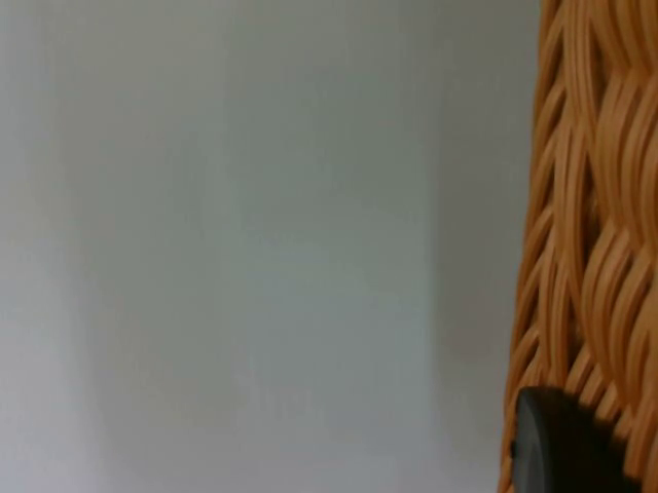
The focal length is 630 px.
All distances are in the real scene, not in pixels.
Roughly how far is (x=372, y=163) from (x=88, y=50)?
4.53 inches

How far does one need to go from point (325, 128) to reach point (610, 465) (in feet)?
0.58

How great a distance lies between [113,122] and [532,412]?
17.5cm

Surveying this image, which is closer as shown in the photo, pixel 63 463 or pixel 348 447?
pixel 63 463

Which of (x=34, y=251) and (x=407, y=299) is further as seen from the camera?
(x=407, y=299)

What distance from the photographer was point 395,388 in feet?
0.94

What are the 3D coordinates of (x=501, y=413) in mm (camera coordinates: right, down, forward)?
(83, 76, 311)

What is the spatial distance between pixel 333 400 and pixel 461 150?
0.12 meters

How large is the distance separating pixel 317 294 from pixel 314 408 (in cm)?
5.1

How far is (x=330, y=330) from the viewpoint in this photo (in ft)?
0.89

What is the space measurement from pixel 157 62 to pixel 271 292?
9.7 cm

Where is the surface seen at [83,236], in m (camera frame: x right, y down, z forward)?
(-0.090, -0.008, 0.228)

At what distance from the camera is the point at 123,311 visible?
238mm

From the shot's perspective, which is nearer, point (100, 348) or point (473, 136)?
point (100, 348)

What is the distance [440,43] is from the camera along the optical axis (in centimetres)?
26.6

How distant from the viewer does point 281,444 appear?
27.0 centimetres

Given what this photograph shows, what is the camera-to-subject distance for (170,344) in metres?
0.25

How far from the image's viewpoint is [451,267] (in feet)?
0.94

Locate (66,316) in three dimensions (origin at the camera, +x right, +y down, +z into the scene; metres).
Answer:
(-0.097, 0.021, 0.231)

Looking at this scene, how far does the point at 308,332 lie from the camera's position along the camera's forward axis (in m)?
0.27

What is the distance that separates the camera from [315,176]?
0.26 meters
